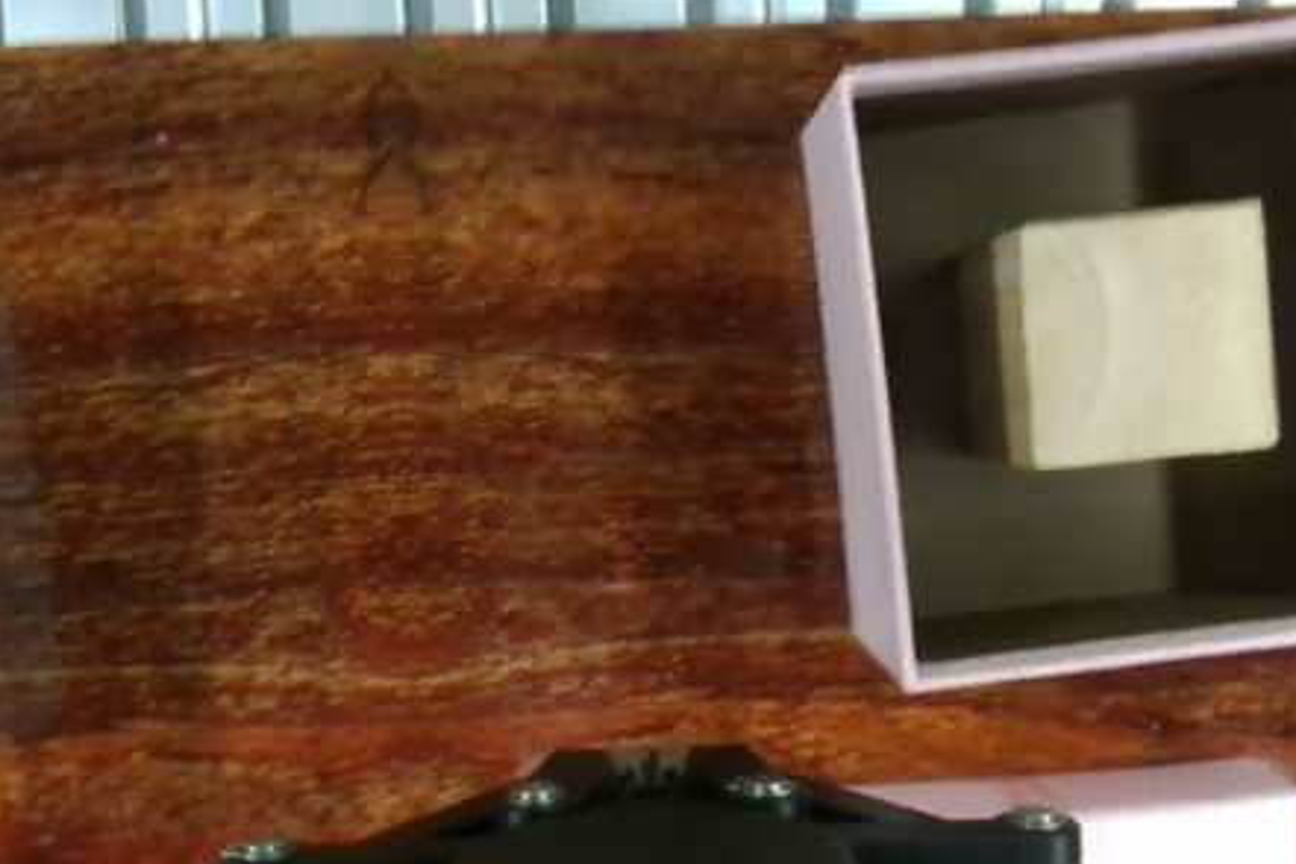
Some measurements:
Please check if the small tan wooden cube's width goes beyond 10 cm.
no

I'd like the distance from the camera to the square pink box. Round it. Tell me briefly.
Around 34 cm.

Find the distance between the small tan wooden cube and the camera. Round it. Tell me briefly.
The depth is 32 cm.

